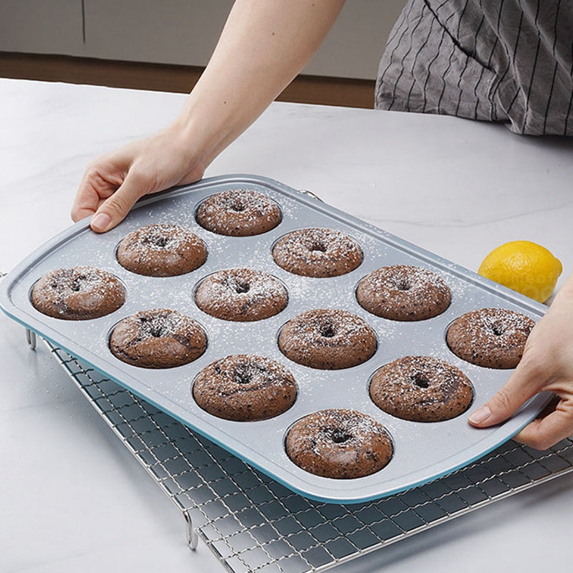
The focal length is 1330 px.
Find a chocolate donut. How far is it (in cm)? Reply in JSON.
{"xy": [339, 444], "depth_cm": 89.2}
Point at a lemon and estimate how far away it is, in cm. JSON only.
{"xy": [523, 268], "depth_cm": 109.0}
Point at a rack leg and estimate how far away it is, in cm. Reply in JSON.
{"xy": [190, 531], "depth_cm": 85.9}
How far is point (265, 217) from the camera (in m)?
1.175
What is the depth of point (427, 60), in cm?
145.0
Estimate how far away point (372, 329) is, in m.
1.032
